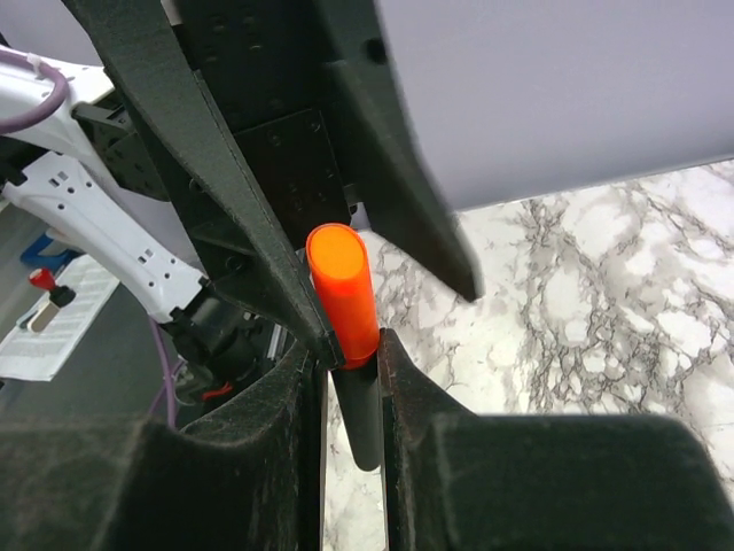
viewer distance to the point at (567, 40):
56.4 cm
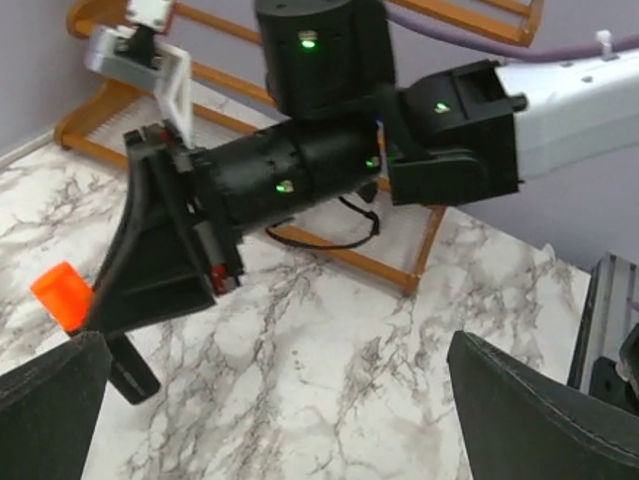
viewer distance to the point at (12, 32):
64.7 cm
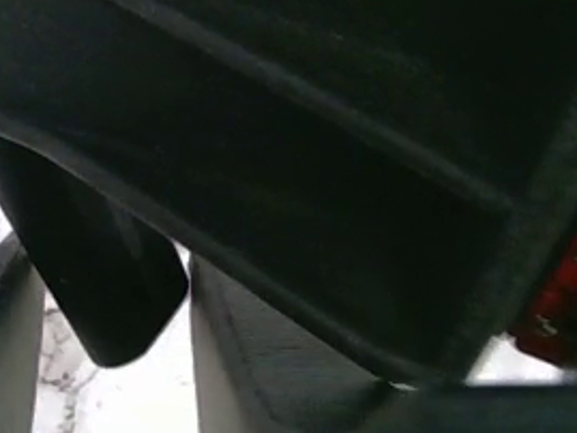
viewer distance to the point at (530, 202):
6.9 cm
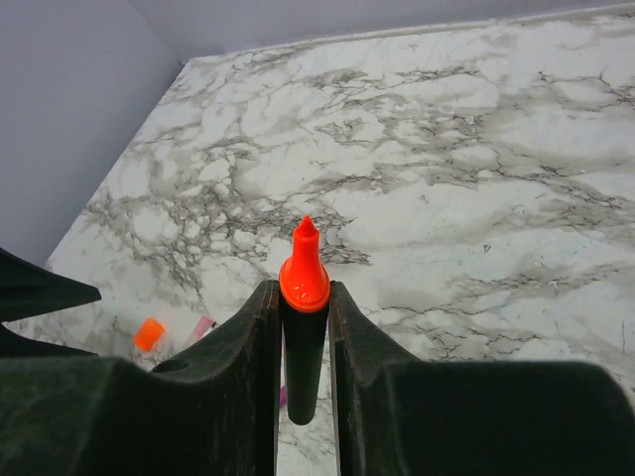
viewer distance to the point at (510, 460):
2.9 cm
